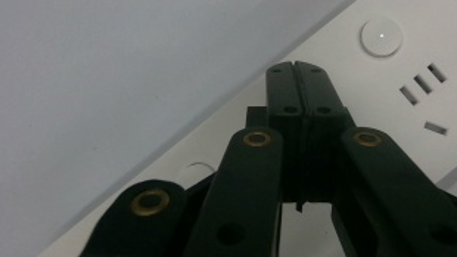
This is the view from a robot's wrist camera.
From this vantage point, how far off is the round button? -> The round button lies at roughly 0.117 m from the camera.
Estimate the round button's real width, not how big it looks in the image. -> The width across the round button works out to 0.015 m.
